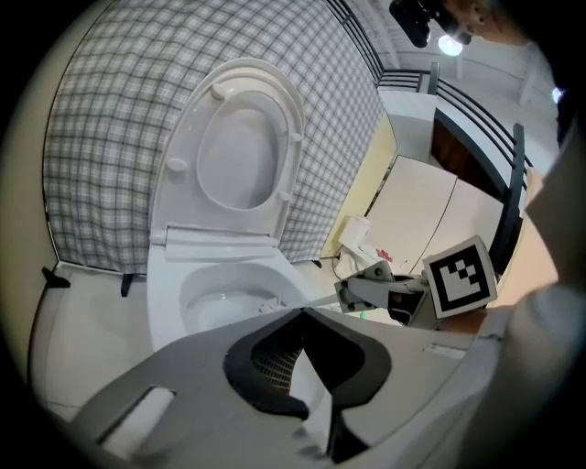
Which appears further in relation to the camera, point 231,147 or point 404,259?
point 404,259

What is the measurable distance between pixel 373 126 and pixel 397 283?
1388 mm

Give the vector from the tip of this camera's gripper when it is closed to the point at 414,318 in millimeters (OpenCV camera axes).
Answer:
(128, 40, 5)

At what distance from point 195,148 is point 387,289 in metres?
0.417

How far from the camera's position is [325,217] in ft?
3.802

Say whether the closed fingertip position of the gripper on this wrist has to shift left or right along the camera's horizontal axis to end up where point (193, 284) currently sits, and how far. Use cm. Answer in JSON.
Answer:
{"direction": "left", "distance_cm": 23.0}

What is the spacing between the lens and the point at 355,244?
1.270m

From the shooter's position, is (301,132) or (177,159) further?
(301,132)

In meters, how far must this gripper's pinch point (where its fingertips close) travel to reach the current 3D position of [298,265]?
1.215

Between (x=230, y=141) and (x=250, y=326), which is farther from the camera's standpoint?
(x=230, y=141)

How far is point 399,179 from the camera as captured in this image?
4.882ft

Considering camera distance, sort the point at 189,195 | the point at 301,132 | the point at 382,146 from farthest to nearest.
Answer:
1. the point at 382,146
2. the point at 301,132
3. the point at 189,195

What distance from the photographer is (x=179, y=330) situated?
0.139m

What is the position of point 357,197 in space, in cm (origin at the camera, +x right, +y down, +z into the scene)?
(64.3, -40.4, 132.6)

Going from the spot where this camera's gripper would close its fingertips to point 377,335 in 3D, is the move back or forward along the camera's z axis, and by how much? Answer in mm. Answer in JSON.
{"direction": "back", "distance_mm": 56}

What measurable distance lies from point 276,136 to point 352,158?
2.826ft

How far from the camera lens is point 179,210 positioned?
0.255 m

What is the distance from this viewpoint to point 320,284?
1168 millimetres

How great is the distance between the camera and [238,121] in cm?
29.6

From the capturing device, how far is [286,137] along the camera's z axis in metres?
0.357

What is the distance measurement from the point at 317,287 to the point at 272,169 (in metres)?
0.988

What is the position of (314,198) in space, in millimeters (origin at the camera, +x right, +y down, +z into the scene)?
(137, -270, 948)

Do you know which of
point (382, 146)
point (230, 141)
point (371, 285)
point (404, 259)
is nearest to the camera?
point (371, 285)

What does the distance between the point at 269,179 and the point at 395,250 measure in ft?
5.748

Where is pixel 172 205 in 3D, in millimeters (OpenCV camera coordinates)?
(-268, -68, 241)

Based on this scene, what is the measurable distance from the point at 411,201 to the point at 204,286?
2.087 metres

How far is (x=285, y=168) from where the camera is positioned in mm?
394
